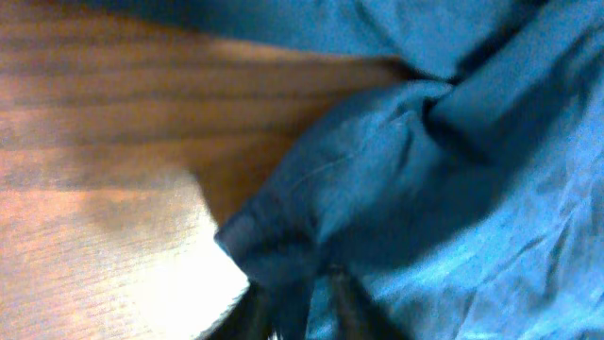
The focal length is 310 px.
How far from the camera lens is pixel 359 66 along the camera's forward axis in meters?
0.148

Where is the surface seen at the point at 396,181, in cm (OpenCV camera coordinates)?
(4.7, 0.6, 15.6)

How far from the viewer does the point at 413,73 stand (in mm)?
155

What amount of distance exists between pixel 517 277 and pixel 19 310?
0.825ft

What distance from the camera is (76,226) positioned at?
0.396 ft

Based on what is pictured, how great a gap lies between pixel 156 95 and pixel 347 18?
0.293 feet

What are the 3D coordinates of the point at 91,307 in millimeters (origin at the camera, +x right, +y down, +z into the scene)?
(-89, 57, 127)

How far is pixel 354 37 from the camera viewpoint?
0.141 meters

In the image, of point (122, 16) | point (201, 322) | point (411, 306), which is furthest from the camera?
point (411, 306)

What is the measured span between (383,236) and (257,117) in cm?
8.3

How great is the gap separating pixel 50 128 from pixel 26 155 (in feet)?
0.042

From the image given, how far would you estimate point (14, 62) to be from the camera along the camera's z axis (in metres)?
0.107

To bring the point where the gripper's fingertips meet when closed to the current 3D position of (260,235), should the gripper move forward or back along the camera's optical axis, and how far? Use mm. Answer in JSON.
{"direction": "forward", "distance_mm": 40}

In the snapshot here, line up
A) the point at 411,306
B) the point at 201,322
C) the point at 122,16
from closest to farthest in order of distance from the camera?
the point at 122,16 → the point at 201,322 → the point at 411,306

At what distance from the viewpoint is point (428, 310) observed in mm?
168

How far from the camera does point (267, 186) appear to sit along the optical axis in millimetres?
139

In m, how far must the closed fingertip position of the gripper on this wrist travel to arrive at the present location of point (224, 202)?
0.059

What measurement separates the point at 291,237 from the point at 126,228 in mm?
69

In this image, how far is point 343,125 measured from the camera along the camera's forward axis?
141mm

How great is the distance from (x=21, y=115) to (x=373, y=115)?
0.457 feet

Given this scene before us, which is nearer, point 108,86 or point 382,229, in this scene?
point 108,86

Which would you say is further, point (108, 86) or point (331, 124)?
point (331, 124)

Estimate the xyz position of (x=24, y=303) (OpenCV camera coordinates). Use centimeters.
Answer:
(-11.0, 5.2, 11.9)

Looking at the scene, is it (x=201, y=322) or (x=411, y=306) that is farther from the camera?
(x=411, y=306)

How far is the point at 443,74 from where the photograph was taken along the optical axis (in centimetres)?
15.5

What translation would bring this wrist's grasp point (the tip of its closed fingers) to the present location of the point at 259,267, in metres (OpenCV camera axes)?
(-0.019, 0.008, 0.036)

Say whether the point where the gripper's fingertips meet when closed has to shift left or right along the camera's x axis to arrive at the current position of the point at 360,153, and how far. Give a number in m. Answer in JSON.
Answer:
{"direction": "right", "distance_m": 0.027}
